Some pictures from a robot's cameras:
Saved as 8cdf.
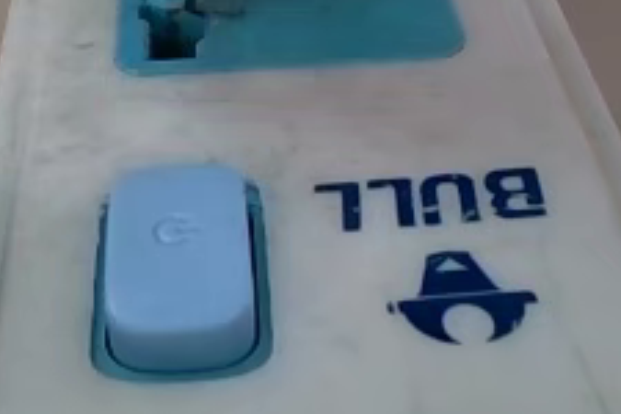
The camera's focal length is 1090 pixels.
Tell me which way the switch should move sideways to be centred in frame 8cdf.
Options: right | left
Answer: right
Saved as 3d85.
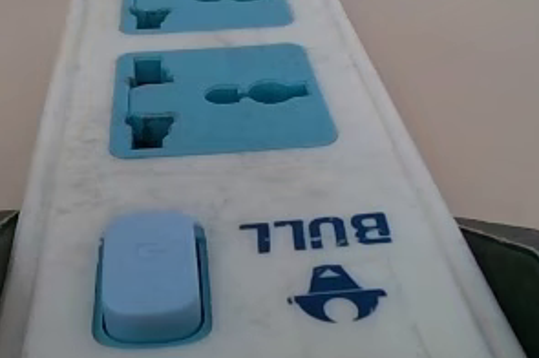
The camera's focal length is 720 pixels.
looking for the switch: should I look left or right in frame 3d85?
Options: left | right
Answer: left
